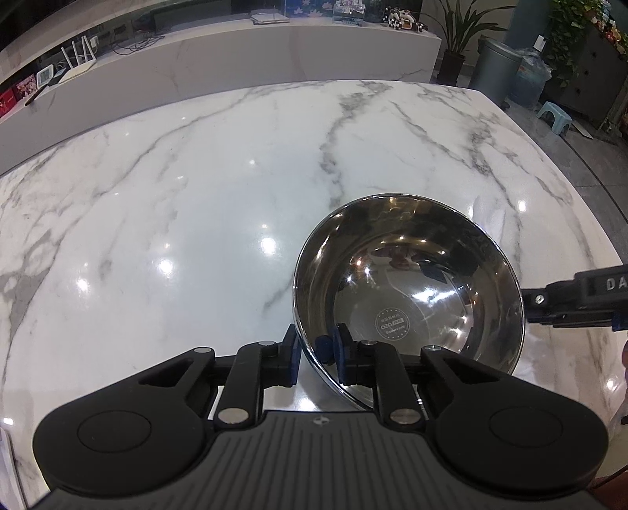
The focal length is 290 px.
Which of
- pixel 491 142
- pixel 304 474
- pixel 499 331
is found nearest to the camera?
pixel 304 474

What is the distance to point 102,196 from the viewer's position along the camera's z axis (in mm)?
248

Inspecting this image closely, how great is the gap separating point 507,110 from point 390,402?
2.016 m

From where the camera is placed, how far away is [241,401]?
0.065 metres

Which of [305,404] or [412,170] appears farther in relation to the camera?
[412,170]

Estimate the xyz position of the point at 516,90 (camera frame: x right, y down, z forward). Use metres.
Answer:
(1.354, -1.184, 1.419)

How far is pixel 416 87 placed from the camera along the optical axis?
0.422 metres

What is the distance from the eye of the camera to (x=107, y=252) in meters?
0.213

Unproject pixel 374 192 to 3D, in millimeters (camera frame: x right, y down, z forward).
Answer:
(52, -66, 270)

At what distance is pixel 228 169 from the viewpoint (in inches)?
10.76

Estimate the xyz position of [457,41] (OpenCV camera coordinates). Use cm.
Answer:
(77.4, -124.6, 116.6)

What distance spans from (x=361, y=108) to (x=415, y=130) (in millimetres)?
79

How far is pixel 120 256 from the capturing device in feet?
0.698

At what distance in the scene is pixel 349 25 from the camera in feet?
3.276

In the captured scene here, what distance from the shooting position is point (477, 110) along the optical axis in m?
0.411

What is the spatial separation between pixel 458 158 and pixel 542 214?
0.130 meters

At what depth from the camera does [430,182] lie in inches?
11.29

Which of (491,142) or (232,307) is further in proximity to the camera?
(491,142)

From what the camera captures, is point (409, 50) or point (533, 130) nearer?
point (409, 50)

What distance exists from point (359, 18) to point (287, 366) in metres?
1.519

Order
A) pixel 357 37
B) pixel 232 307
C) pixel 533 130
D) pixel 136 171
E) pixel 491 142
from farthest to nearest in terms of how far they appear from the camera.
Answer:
pixel 533 130, pixel 357 37, pixel 491 142, pixel 136 171, pixel 232 307

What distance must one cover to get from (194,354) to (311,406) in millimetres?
107

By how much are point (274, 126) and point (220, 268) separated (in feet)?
0.645
